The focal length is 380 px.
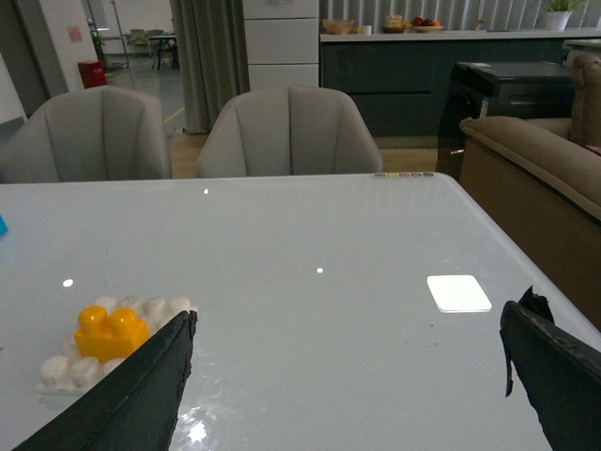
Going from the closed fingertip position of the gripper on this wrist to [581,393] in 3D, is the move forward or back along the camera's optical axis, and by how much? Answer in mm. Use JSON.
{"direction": "back", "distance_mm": 26}

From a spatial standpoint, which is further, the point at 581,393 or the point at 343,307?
the point at 343,307

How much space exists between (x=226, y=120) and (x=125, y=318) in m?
0.680

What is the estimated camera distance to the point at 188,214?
2.395 feet

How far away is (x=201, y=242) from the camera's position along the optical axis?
2.095 ft

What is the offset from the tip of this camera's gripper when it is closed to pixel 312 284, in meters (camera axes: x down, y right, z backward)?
(0.055, 0.008, -0.435)

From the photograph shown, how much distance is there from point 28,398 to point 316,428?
294 millimetres

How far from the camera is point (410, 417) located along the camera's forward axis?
14.01 inches

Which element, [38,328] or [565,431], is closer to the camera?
[565,431]

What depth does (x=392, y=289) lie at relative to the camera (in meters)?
0.519

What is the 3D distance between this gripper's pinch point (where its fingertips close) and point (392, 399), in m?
0.321

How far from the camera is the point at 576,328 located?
0.447 metres

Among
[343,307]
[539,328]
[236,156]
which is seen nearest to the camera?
[539,328]

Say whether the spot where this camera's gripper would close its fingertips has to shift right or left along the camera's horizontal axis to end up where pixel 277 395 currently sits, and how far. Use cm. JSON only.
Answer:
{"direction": "left", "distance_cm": 3.2}

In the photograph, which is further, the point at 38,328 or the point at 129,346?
the point at 38,328

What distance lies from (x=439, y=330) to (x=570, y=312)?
0.176m

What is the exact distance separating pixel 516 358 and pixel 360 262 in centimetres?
48.5

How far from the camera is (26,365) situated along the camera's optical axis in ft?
1.357

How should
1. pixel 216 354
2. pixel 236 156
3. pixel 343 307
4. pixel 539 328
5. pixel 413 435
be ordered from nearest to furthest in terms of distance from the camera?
pixel 539 328, pixel 413 435, pixel 216 354, pixel 343 307, pixel 236 156

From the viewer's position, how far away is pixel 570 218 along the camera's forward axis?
3.321 ft

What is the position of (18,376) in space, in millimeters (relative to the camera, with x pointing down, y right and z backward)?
(159, -306, -401)

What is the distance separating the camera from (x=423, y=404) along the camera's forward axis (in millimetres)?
367

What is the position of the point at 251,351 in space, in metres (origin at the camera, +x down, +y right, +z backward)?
(0.140, -0.057, -0.428)

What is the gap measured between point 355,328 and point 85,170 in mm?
956

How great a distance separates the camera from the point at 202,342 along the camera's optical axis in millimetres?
440

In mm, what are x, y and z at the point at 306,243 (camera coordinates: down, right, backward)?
(23, 9, -628)

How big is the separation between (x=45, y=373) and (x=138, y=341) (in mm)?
94
